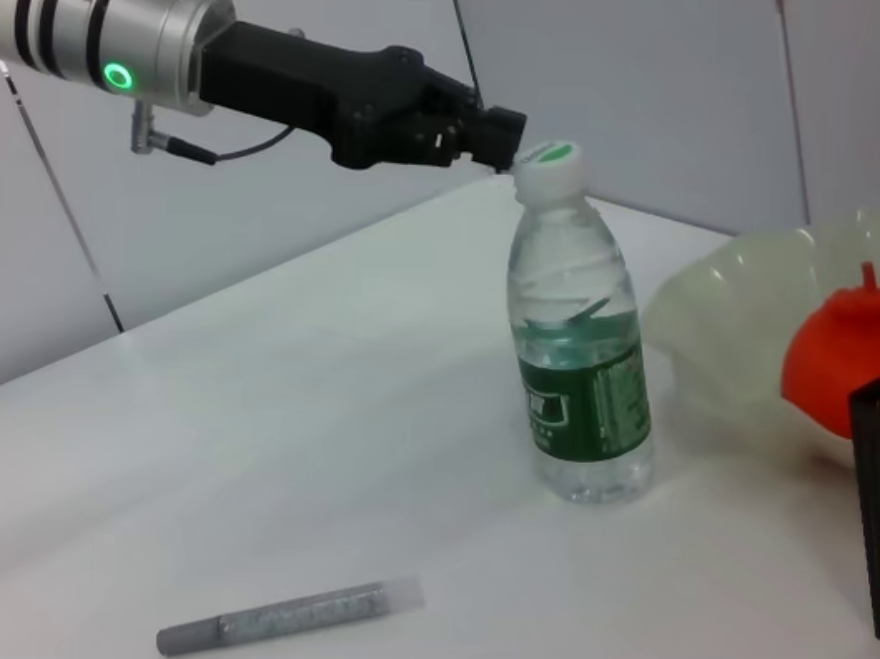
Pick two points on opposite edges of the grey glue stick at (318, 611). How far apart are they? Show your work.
Real size ≈ 12.9 cm
Endpoints: (157, 645), (419, 591)
Apparent size = √((419 - 157)² + (645 - 591)²) = 268 px
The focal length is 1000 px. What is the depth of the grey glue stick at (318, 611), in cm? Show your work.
Distance = focal length · real size / apparent size = 1000 · 12.9 / 268 = 48.1 cm
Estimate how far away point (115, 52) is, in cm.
45.5
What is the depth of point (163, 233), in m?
0.910
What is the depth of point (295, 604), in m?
0.483
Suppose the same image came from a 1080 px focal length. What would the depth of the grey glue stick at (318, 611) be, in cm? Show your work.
Distance = focal length · real size / apparent size = 1080 · 12.9 / 268 = 52.0 cm
